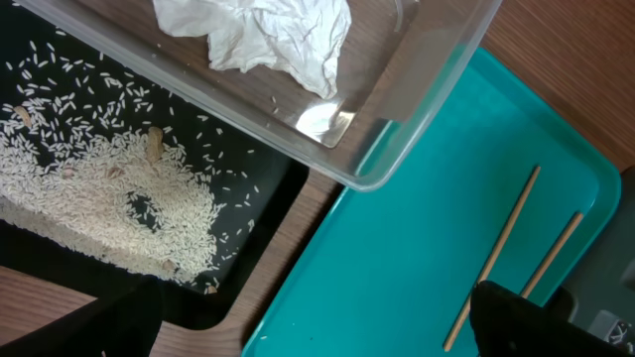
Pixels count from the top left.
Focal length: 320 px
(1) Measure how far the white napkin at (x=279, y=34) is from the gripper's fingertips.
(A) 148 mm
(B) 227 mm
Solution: B
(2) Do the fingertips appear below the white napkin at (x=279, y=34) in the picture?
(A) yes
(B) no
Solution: A
